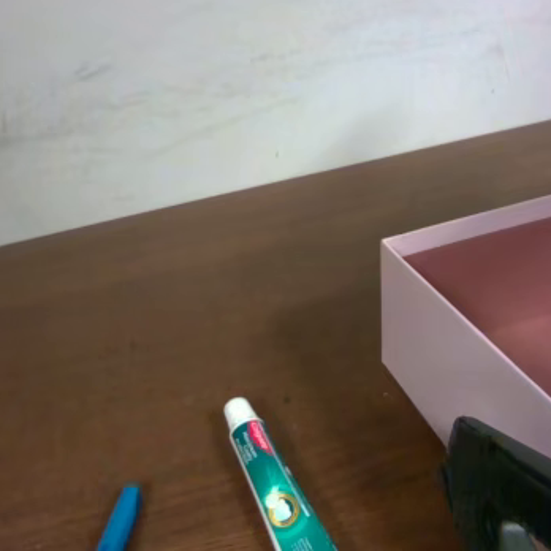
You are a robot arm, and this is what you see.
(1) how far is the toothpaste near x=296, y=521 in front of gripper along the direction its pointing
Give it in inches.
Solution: 3.5 inches
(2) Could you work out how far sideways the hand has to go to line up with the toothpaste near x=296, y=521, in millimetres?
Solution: 45 millimetres right
